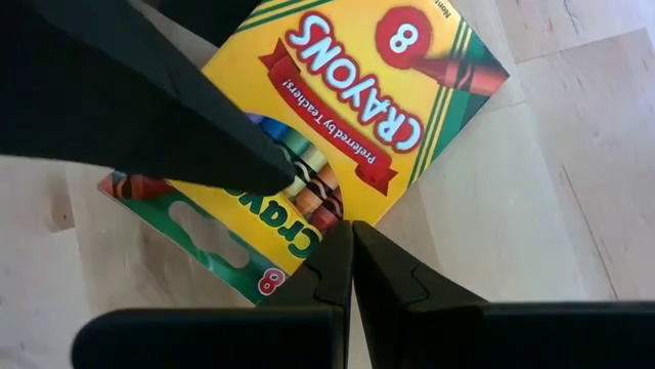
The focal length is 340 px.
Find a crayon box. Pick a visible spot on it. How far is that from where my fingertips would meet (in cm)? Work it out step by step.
Where the fingertips would meet: at (358, 240), depth ≈ 10.9 cm
Crayon box: at (360, 77), depth ≈ 10.0 cm
Forward = object depth − fingertip depth = 10.0 − 10.9 = -0.9 cm
Right of the fingertips ≈ 0.0 cm
Down from the fingertips ≈ -5.0 cm
Total distance = √(forward² + right² + down²) = √((-0.9)² + 0.0² + (-5.0)²) = 5.1 cm
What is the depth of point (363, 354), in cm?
11.2
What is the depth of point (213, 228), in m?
0.110
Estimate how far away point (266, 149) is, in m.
0.075
